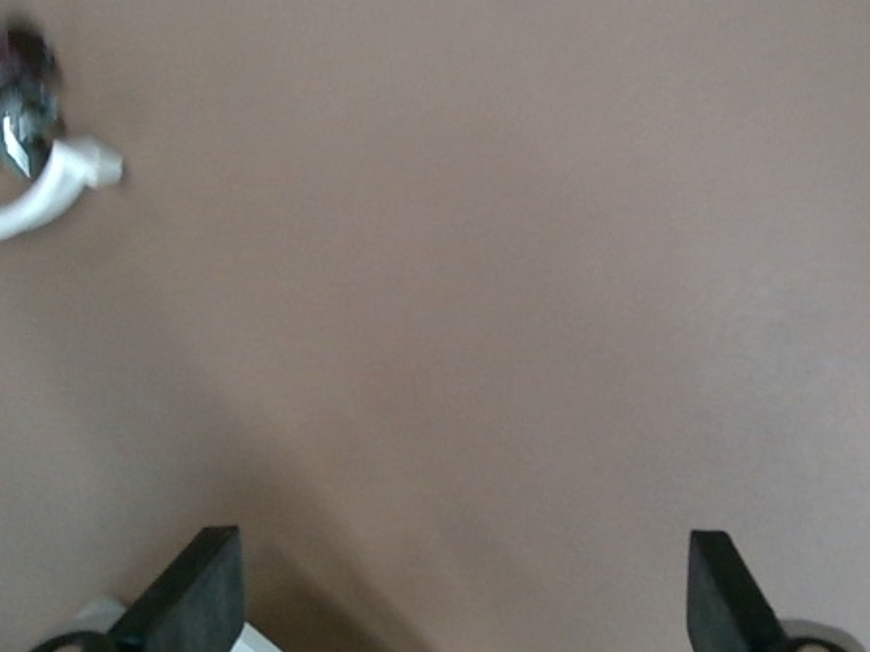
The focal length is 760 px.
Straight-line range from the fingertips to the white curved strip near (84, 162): 0.355 m.
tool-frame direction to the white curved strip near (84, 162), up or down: Up.
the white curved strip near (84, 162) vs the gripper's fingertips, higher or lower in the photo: Higher.
